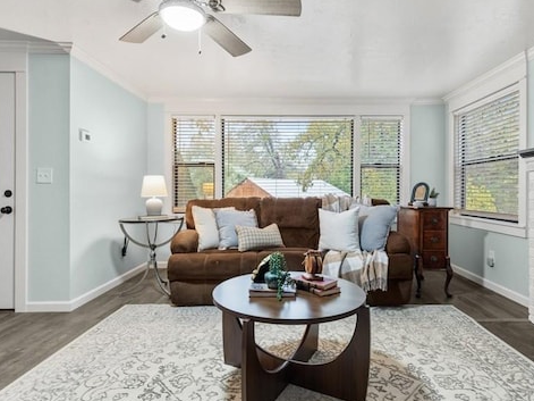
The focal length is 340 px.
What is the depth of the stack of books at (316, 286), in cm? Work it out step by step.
Edges: (291, 277), (340, 288)
True span ≈ 29.5 cm
Span in pixels = √((340 - 291)² + (288 - 277)²) = 50 px
Depth = focal length · true span / span in pixels = 340 · 29.5 / 50 = 200.6 cm
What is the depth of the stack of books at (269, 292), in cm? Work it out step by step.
Edges: (248, 290), (296, 291)
True span ≈ 27.3 cm
Span in pixels = √((296 - 248)² + (291 - 290)²) = 48 px
Depth = focal length · true span / span in pixels = 340 · 27.3 / 48 = 193.4 cm
